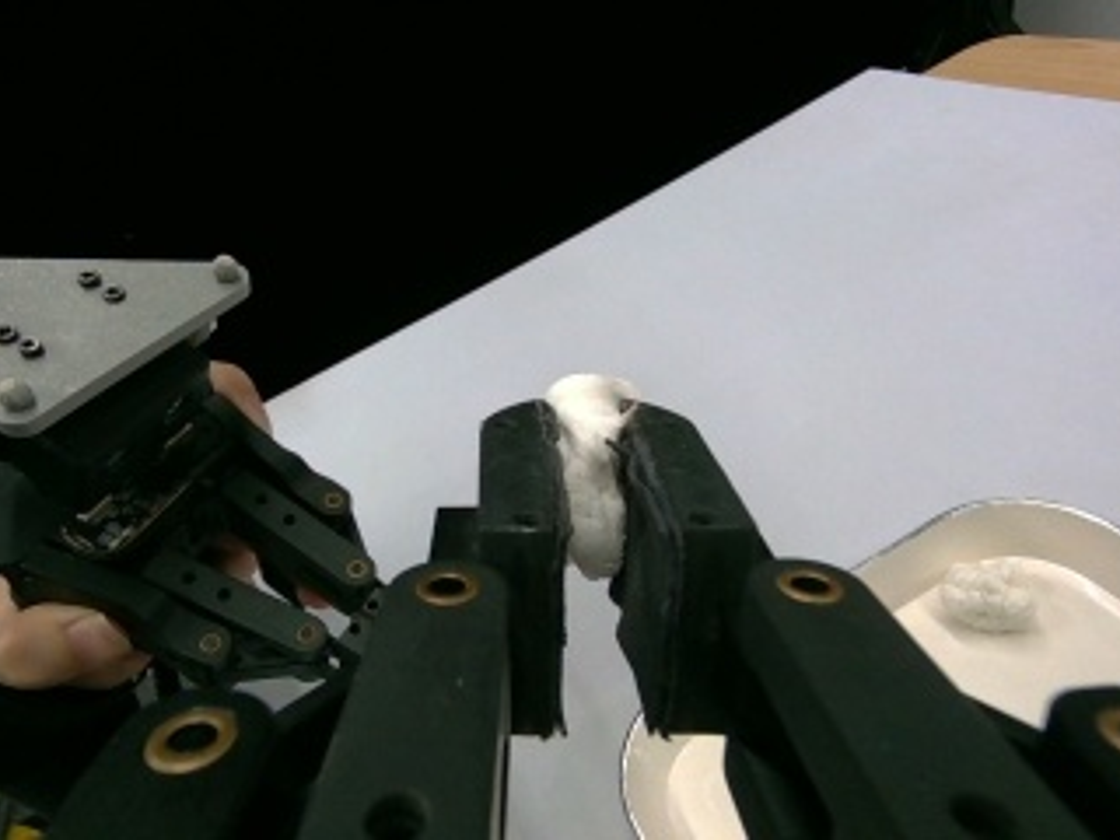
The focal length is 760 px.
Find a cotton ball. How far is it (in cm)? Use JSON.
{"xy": [985, 603], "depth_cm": 20.0}
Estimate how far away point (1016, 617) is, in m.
0.20
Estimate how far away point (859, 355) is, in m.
0.31
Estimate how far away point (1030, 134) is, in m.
0.38
